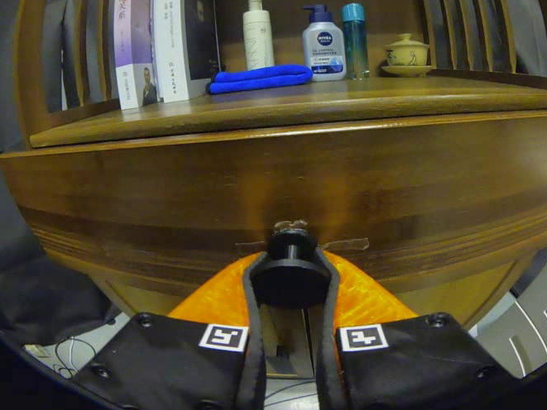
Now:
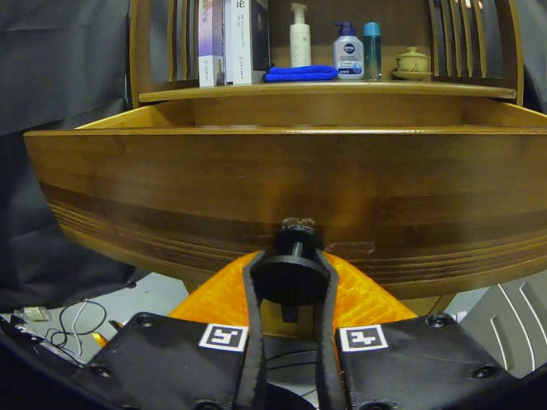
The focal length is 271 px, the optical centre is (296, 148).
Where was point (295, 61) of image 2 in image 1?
[253, 61]
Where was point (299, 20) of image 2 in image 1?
[254, 5]
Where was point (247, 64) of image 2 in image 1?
[181, 72]
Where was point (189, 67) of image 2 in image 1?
[108, 83]
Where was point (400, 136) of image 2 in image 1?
moved
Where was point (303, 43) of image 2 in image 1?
[261, 35]
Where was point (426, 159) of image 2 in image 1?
moved
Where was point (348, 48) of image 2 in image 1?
[324, 38]
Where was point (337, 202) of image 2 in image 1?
moved
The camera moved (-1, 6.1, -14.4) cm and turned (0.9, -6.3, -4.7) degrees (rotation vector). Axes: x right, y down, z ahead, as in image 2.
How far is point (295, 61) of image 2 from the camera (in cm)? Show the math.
Same point in image 1: (253, 61)
Lens distortion: too large to triangulate
Estimated depth ≈ 54.0 cm
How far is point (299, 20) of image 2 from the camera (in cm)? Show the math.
Same point in image 1: (254, 5)
Lens distortion: too large to triangulate
Estimated depth ≈ 52.5 cm
